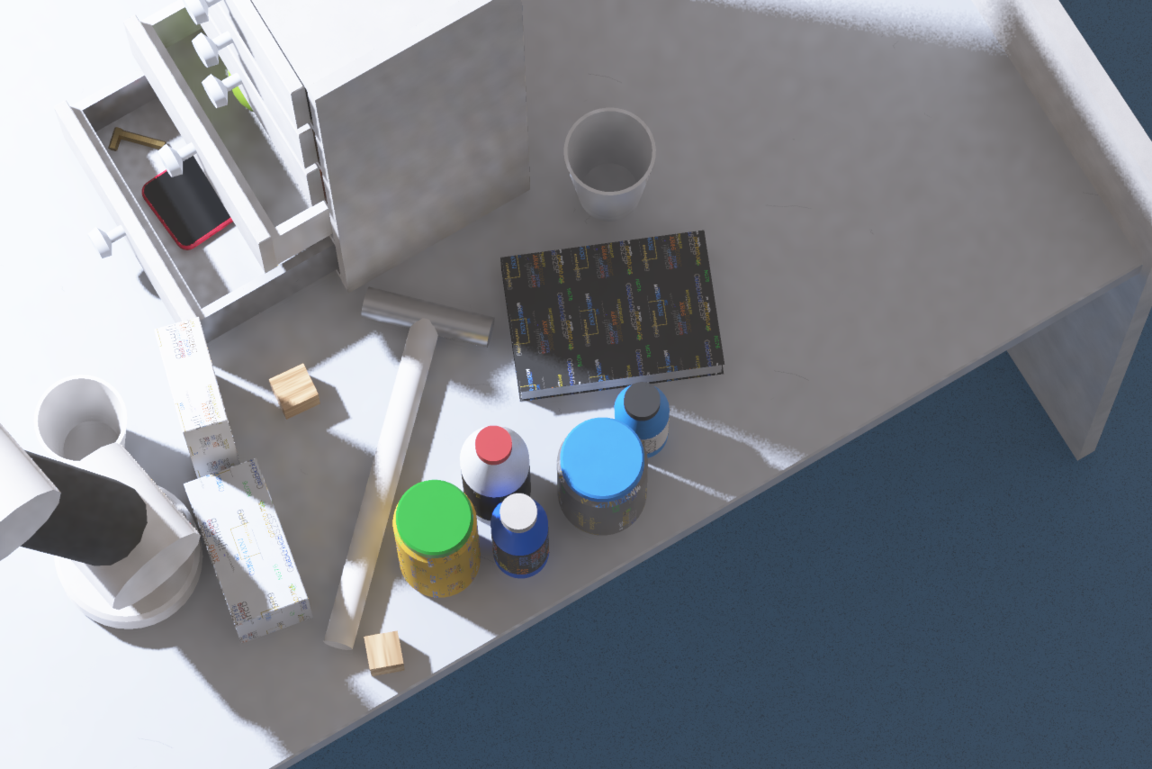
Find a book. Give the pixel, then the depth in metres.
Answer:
(612, 315), 4.072 metres

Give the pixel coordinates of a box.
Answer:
[197, 396]

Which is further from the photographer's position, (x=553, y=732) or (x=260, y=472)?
(x=553, y=732)

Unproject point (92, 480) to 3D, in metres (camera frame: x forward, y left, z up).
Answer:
(3.771, 0.378, -0.075)

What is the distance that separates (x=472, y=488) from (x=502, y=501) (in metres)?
0.03

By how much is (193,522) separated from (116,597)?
14.6 cm

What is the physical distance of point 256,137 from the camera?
4027mm

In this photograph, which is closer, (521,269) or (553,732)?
(521,269)

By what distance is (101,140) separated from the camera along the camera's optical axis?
413.2 cm

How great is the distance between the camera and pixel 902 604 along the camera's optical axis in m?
4.69

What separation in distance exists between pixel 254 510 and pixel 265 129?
0.32 m

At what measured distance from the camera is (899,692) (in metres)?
4.67

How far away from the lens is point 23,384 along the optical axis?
13.420ft

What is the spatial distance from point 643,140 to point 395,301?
25.0 centimetres

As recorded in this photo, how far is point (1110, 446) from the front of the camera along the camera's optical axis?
473.5 centimetres

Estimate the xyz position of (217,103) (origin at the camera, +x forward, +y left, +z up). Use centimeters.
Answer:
(388.1, 28.8, 22.6)

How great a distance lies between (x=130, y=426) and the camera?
4080mm

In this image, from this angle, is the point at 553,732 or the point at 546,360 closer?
the point at 546,360

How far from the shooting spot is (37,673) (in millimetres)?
4024
